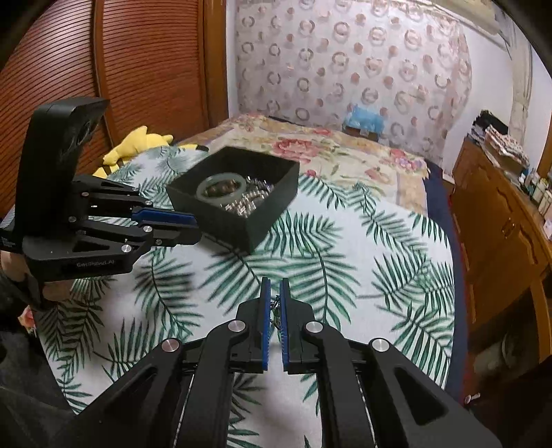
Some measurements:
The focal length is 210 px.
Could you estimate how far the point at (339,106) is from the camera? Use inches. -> about 66.1 inches
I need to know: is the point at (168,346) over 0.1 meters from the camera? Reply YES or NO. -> NO
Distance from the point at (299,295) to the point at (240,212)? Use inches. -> about 4.8 inches
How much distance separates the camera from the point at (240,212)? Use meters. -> about 0.256 meters
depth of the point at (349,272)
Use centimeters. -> about 22.2 centimeters
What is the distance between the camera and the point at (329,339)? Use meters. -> about 0.071 meters
